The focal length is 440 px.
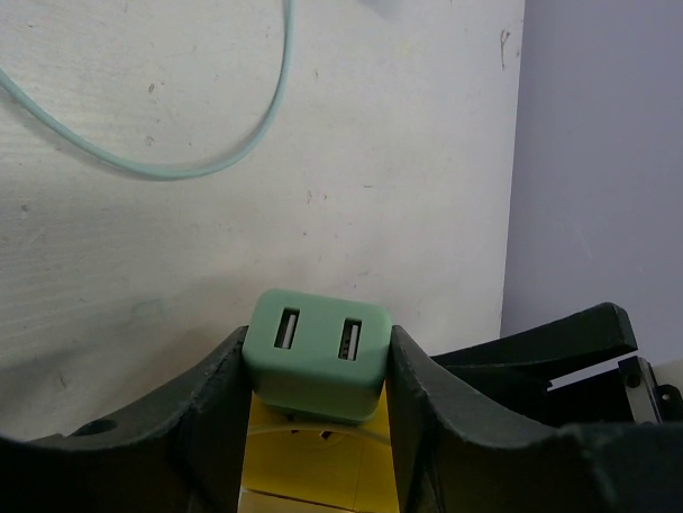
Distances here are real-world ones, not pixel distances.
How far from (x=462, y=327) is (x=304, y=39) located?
36.7 centimetres

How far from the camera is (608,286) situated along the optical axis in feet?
2.026

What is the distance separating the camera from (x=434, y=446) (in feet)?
0.250

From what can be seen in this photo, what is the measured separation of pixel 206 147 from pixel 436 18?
263 mm

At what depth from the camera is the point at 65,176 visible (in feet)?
0.455

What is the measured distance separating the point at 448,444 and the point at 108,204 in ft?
0.447

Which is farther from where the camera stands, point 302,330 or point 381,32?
point 381,32

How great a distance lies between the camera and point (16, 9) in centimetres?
12.4

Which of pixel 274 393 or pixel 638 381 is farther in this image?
pixel 638 381

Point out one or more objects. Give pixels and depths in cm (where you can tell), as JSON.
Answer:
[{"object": "green plug", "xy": [316, 358], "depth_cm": 11.9}, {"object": "pale green cable", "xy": [207, 169]}]

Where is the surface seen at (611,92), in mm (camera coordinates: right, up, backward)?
(365, 221, -584)

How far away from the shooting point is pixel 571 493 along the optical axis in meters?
0.039

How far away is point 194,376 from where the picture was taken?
0.100 m

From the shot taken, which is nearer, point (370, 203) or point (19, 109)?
point (19, 109)

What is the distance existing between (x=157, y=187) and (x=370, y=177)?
157 mm

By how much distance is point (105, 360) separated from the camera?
0.508 ft

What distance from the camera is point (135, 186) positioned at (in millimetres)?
158

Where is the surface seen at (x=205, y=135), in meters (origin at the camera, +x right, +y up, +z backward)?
(-0.056, 0.050, -0.181)
